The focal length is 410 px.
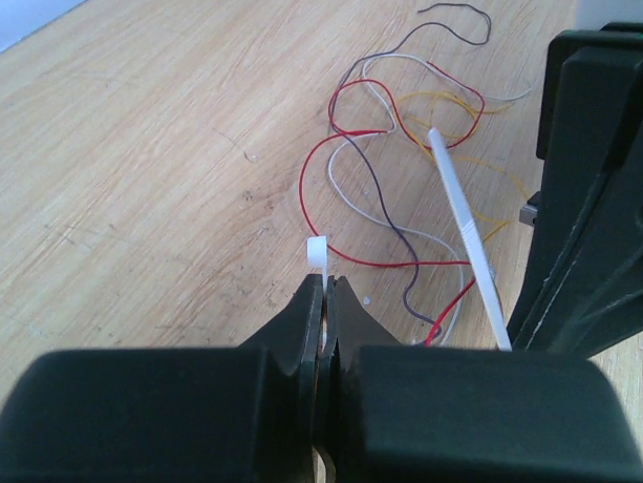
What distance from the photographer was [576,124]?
12.8 centimetres

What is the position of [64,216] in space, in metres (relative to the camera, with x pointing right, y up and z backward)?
(-0.196, 0.019, -0.311)

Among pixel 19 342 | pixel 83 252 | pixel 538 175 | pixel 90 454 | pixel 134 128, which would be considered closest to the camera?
pixel 90 454

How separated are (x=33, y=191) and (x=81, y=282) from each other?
10.7 cm

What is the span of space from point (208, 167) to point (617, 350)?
315mm

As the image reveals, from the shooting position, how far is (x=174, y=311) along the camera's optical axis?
26.5 centimetres

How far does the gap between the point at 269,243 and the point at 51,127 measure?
0.24m

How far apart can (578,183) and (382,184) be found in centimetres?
19.7

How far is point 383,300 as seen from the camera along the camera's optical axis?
0.874 ft

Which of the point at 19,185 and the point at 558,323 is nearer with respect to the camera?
the point at 558,323

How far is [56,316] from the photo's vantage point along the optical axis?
0.26 m

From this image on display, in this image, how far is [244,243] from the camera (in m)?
0.29

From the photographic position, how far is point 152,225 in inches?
12.03

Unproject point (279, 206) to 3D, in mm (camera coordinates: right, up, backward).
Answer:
(-32, 27, -314)

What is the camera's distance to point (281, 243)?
0.29m

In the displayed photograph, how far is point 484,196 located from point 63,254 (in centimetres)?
31.4

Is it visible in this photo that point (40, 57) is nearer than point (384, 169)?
No

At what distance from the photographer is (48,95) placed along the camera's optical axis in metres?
0.40

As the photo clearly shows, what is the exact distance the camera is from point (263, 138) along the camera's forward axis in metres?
0.36

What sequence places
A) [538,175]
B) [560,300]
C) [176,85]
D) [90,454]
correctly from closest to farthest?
[90,454], [560,300], [538,175], [176,85]

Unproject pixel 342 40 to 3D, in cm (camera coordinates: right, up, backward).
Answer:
(2.3, 22.0, -44.5)

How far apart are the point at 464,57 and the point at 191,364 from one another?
467mm

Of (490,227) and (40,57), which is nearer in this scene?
(490,227)
